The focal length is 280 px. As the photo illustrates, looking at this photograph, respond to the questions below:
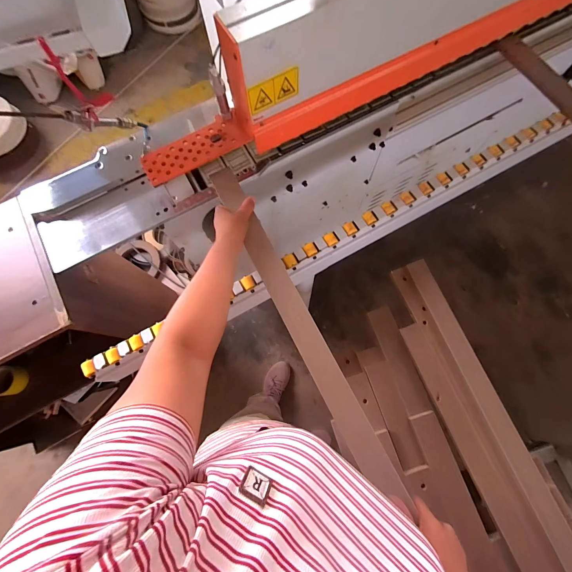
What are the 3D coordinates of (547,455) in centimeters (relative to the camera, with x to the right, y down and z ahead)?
(113.3, 73.7, 121.3)

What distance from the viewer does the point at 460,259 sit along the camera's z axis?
162.3cm

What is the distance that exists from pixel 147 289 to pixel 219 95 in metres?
0.626

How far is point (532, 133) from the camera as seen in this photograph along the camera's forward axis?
2.327 ft

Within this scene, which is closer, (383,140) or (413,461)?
(413,461)

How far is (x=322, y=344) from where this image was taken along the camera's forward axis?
1.642 ft

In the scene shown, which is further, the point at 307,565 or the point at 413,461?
the point at 413,461

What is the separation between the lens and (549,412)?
148.2 centimetres

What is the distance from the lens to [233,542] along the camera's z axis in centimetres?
19.1

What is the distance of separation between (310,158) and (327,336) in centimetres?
101.3

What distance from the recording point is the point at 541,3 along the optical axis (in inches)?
29.25

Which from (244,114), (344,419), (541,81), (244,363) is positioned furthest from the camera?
(244,363)

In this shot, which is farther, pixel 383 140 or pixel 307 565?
pixel 383 140

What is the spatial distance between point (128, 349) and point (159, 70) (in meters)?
2.449

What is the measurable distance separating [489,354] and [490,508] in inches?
54.58

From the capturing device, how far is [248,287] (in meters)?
0.588

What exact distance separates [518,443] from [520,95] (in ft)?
4.419

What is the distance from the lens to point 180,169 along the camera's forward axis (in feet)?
1.917

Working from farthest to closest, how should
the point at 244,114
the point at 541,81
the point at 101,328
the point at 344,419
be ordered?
the point at 541,81 > the point at 101,328 > the point at 244,114 > the point at 344,419

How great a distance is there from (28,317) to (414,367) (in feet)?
2.872

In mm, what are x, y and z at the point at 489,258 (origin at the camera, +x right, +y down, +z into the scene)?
(1307, -174, 1814)

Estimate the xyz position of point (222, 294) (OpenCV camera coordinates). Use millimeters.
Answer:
(-104, 14, 458)

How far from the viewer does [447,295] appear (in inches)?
64.55
